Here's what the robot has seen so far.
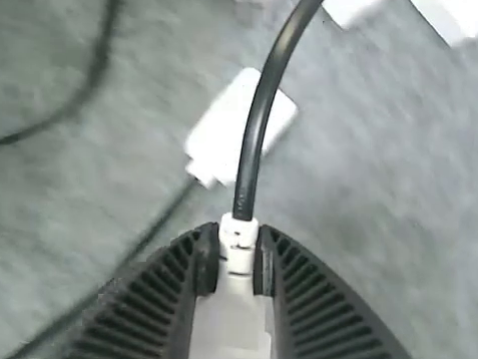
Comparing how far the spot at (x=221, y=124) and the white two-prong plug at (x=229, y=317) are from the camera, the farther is the spot at (x=221, y=124).
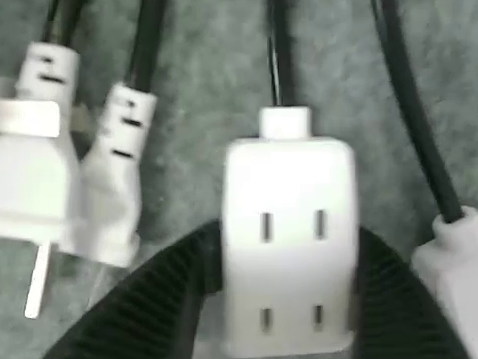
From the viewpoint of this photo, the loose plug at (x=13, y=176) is 8.7 cm away.
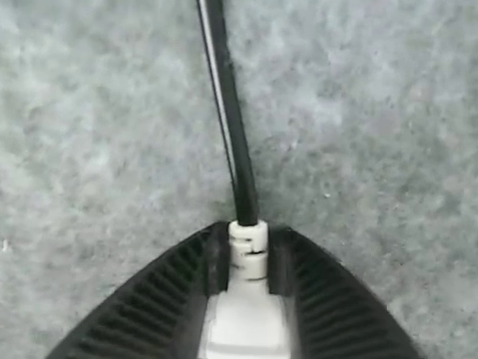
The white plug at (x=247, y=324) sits 12.4 cm from the camera.
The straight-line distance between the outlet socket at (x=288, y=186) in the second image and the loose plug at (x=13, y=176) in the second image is 5.5 cm.
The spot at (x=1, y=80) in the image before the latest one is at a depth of 9.1 cm.
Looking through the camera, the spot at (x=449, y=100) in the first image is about 24.8 cm away.
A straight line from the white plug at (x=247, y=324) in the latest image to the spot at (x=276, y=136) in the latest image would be 5.2 cm long.
